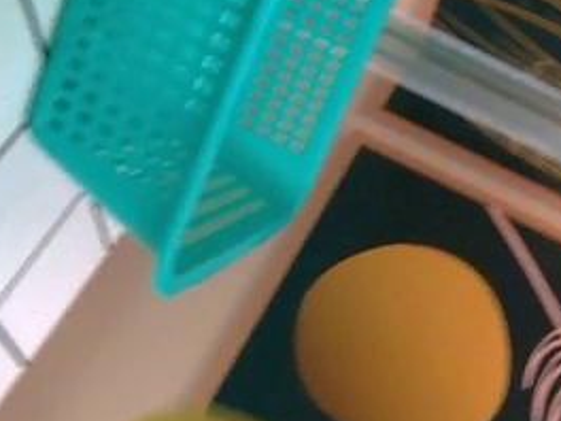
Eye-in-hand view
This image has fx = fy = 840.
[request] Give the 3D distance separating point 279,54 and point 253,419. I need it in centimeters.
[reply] 27.3 cm
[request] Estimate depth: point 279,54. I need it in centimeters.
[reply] 62.1 cm
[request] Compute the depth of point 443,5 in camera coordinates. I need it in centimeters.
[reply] 75.1 cm
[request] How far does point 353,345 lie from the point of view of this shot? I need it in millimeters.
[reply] 677 mm
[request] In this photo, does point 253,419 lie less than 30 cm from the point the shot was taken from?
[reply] nope
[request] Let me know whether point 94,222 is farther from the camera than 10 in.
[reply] yep
